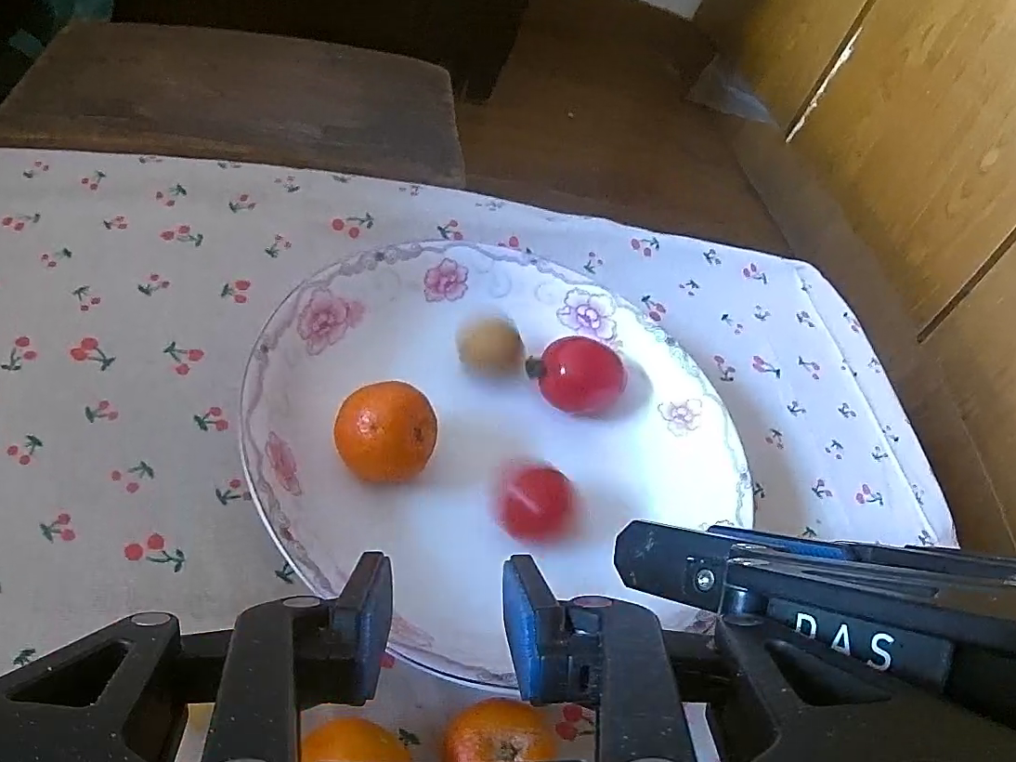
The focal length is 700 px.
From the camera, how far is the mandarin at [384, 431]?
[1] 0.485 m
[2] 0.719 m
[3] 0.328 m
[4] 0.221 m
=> 4
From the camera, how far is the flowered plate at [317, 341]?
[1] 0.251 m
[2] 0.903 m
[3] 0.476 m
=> 1
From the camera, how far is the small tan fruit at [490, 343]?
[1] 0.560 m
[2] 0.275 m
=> 2
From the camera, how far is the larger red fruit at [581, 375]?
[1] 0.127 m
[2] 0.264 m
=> 2
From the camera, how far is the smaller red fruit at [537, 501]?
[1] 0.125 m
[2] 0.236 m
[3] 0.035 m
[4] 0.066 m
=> 2
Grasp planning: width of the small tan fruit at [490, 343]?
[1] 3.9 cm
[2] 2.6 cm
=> 2
